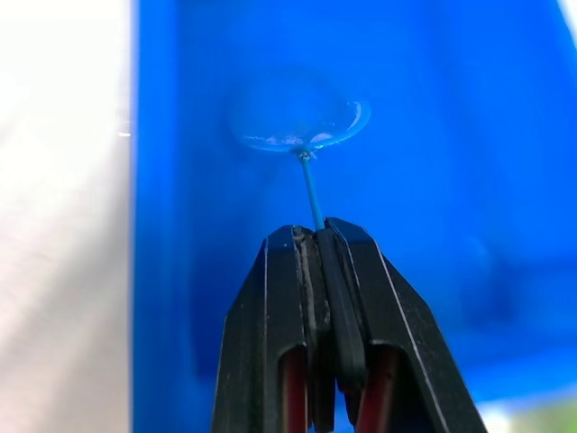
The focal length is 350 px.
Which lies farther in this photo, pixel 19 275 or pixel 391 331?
pixel 19 275

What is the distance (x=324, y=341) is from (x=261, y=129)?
0.11 metres

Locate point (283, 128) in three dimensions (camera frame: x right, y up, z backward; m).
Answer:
(-0.002, 0.038, -0.156)

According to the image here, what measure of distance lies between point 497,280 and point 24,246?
0.22 meters

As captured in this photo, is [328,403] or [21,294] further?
[21,294]

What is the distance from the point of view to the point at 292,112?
16.1cm

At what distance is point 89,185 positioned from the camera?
0.550 feet

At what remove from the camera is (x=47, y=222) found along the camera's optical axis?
162mm

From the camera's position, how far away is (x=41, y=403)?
0.14m

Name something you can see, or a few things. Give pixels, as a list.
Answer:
- small blue-rimmed mesh net (298, 122)

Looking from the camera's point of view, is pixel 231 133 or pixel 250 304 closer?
pixel 250 304

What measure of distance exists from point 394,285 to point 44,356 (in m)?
0.15

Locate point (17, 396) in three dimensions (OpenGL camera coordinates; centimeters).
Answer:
(-10.8, -7.3, -14.0)

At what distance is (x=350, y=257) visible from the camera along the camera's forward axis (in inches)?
2.75

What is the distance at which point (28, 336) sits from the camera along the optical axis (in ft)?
0.48

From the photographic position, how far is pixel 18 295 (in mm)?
151

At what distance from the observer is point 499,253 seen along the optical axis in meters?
0.17
